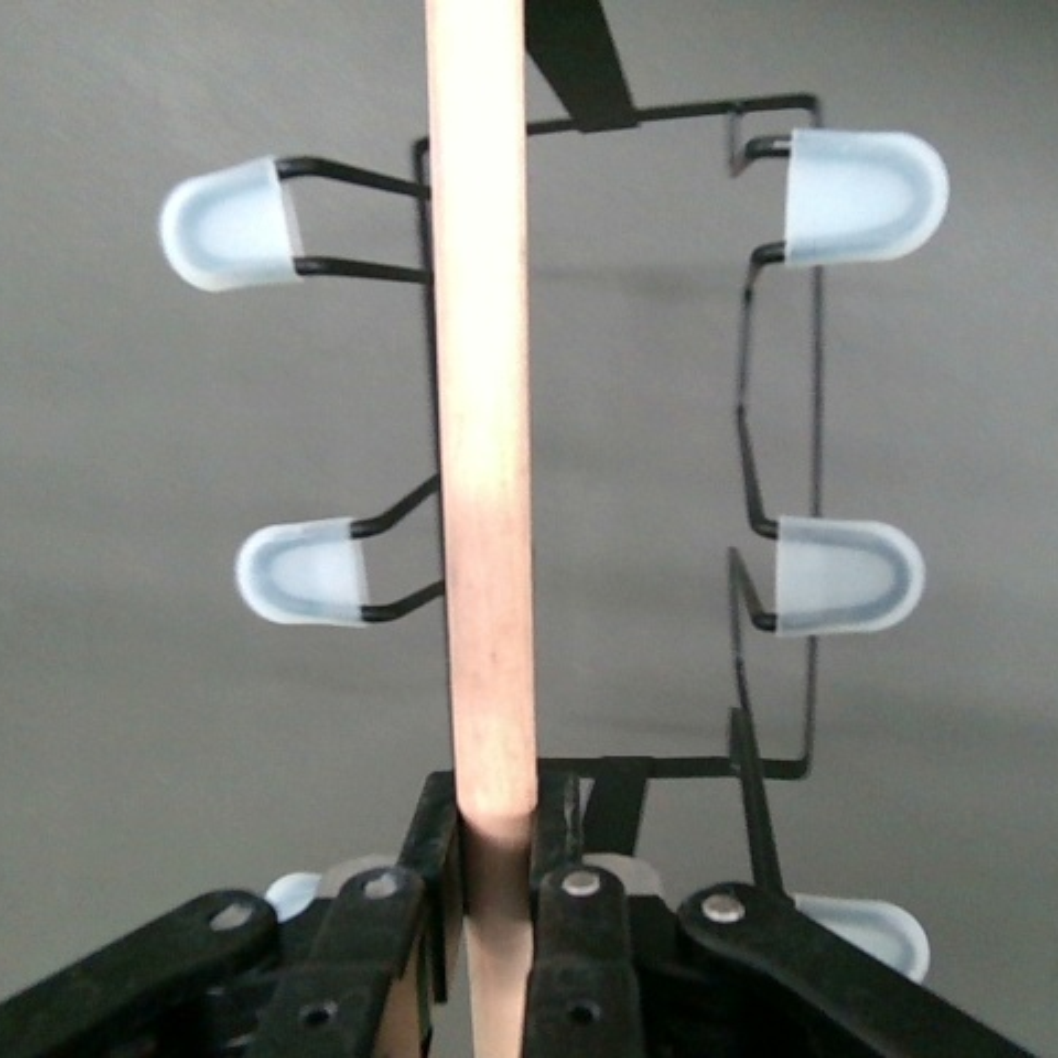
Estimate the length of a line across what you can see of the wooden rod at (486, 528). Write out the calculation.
True span ≈ 1.3 cm
Endpoints: (446, 529), (530, 527)
Span in the image = √((530 − 446)² + (529 − 527)²) = 84 px
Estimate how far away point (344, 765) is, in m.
0.499
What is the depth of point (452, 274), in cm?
12.2
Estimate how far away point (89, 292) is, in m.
0.433
